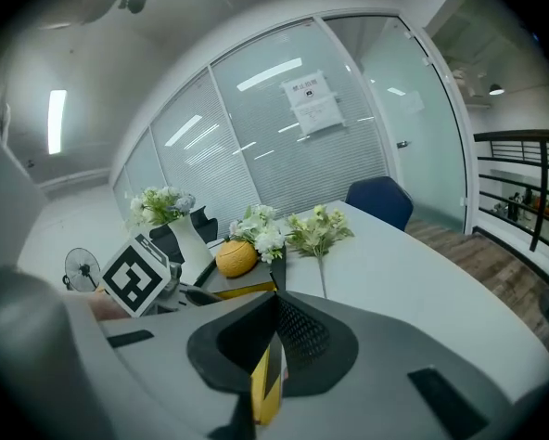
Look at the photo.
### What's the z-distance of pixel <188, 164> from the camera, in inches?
Approximately 51.7 in

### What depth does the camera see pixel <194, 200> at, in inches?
Approximately 16.5 in

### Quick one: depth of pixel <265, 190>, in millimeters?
Approximately 1177 mm

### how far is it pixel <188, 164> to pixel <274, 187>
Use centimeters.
Approximately 97.9 cm

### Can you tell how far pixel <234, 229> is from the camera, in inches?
Approximately 21.8 in

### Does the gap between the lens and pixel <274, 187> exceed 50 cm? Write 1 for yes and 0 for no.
1

